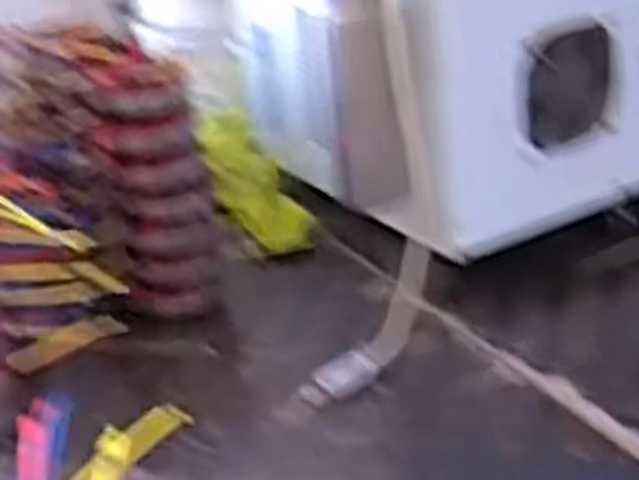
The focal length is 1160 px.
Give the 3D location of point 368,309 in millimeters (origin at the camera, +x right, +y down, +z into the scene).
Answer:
(45, 62, 1031)

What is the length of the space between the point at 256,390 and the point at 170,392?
0.072 m

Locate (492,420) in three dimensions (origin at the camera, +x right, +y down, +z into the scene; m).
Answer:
(0.127, 0.131, 0.836)

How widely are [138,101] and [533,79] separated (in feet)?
1.092

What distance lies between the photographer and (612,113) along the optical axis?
1044 millimetres

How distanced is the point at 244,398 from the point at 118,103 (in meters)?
0.263

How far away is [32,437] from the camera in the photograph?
0.566 meters

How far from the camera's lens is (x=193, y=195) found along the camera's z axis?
1.011 m

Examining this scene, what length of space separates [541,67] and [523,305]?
0.210 metres

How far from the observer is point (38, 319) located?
0.975 m

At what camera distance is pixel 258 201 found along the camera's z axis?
1162 millimetres

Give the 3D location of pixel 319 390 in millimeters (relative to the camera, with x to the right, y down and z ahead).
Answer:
(1, 117, 904)

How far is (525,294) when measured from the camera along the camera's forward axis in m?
1.046

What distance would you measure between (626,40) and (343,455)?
475mm

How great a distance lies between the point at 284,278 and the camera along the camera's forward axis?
1145 mm

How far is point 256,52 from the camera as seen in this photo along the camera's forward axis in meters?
1.205

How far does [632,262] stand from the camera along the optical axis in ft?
3.643
